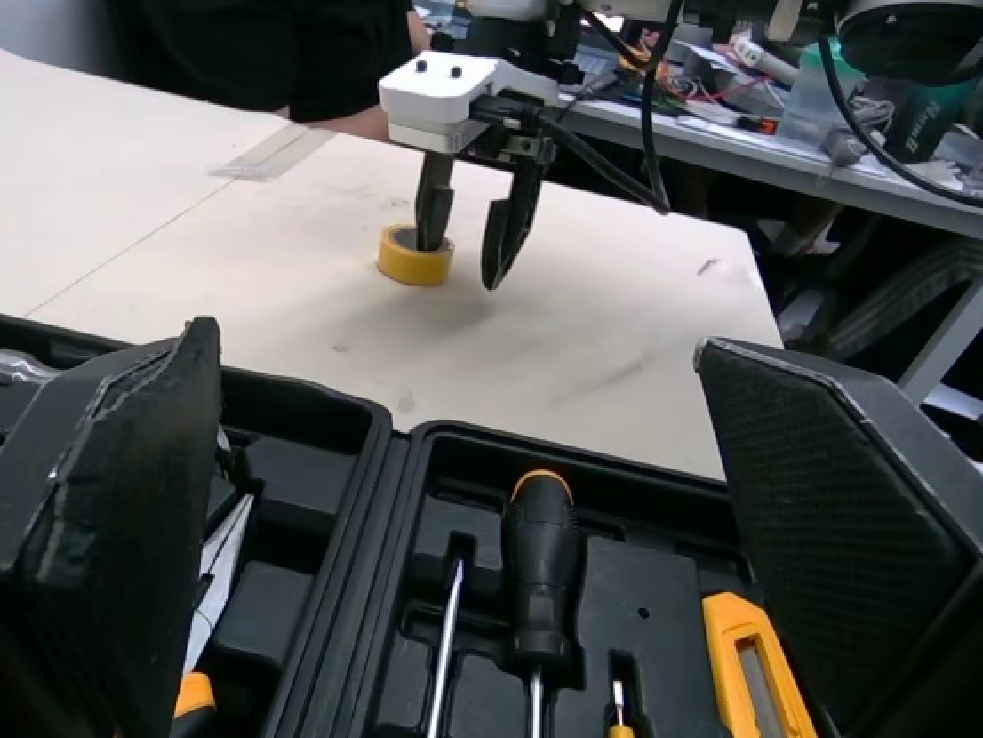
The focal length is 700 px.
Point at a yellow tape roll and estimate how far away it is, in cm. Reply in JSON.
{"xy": [400, 262], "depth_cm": 45.8}
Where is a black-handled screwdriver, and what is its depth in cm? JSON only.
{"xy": [539, 525], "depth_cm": 23.6}
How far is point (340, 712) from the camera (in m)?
0.175
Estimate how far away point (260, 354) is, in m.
0.368
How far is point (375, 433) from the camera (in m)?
0.257
